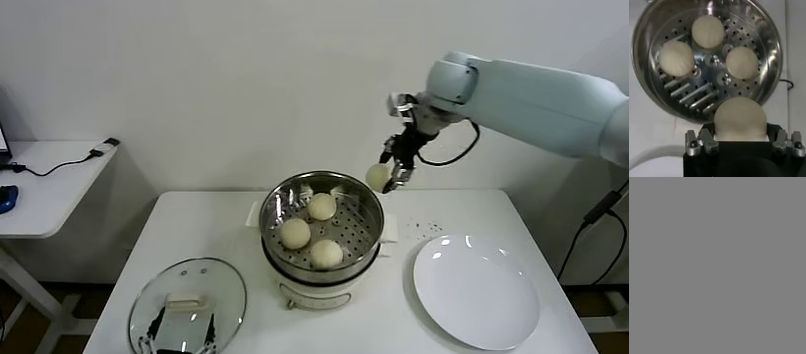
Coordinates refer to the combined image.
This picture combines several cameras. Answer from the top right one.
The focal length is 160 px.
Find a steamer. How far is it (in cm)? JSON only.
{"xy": [769, 35], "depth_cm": 35.1}
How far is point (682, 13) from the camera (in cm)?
38.4
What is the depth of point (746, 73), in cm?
36.4
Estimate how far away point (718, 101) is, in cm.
37.0
